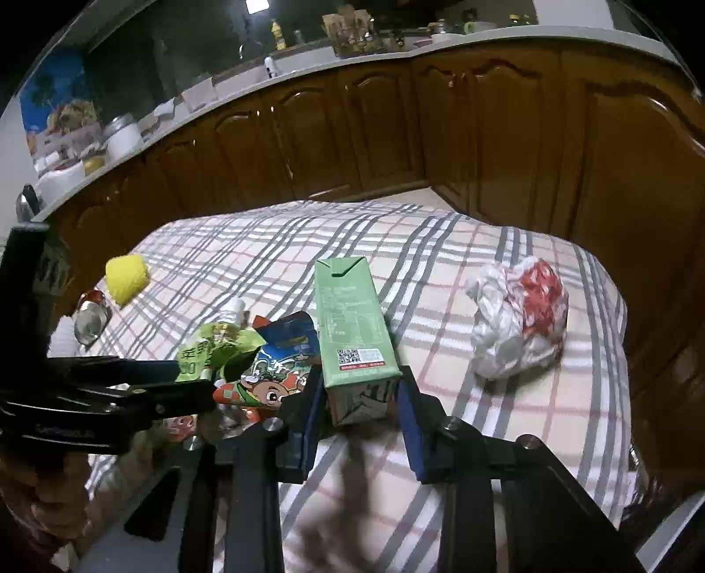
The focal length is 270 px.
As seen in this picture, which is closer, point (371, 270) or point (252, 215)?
point (371, 270)

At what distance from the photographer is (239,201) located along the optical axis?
1264 mm

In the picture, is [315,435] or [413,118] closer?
[315,435]

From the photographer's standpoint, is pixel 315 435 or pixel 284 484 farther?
pixel 284 484

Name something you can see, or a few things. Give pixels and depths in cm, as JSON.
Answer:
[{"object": "plaid tablecloth", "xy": [441, 265], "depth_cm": 20.7}, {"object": "green carton", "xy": [353, 326], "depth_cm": 12.4}]

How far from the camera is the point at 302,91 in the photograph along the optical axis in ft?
3.128

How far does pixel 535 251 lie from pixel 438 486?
0.198 m

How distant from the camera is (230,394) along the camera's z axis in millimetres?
115

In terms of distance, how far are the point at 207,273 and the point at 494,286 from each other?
299 mm

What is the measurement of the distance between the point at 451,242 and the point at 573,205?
0.510 meters

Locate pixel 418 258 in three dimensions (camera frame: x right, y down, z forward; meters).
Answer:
(0.051, -0.036, 0.219)

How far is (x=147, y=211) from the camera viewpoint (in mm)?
1136

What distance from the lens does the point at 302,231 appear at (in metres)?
0.294

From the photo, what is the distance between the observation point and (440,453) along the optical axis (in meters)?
0.067

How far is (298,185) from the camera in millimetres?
1273

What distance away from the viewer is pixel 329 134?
1118mm

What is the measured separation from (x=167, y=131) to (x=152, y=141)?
108mm

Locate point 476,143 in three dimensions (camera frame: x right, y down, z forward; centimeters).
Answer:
(41.3, -55.4, 75.6)
